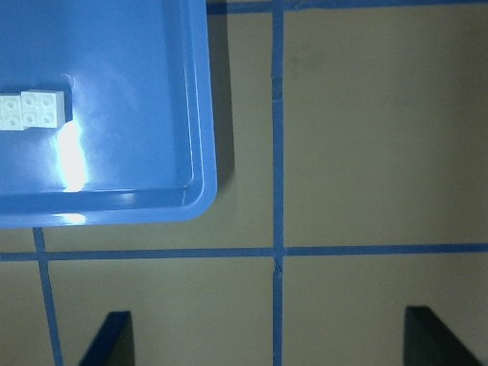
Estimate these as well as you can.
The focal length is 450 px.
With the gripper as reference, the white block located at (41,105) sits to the left.
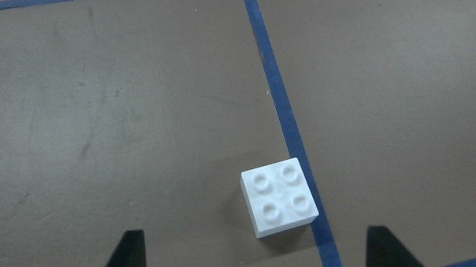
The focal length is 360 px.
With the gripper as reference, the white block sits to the right.
